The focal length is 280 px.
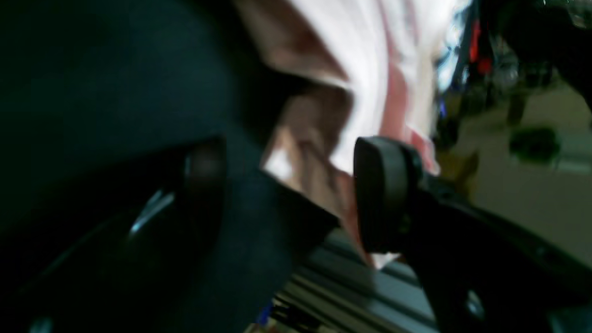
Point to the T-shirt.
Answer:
[372, 42]

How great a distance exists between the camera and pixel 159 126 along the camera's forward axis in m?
0.10

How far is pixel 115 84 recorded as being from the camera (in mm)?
88

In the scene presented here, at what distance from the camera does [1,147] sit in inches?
2.86

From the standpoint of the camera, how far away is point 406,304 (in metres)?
0.23

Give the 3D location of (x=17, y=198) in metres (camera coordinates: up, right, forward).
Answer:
(-0.009, -0.079, 0.077)

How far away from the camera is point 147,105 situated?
0.10 meters

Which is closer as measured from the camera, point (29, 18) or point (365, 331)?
point (29, 18)

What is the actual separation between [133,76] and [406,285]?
25.4cm

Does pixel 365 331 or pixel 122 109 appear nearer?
pixel 122 109

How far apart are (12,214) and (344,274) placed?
0.801 ft

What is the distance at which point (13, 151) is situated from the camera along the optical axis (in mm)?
74

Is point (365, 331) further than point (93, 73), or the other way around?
point (365, 331)

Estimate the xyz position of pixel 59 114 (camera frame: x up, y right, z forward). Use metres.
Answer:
(0.015, -0.069, 0.080)

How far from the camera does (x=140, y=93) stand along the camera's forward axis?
3.72 inches

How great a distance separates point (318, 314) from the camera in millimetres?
289

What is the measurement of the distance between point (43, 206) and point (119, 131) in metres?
0.03
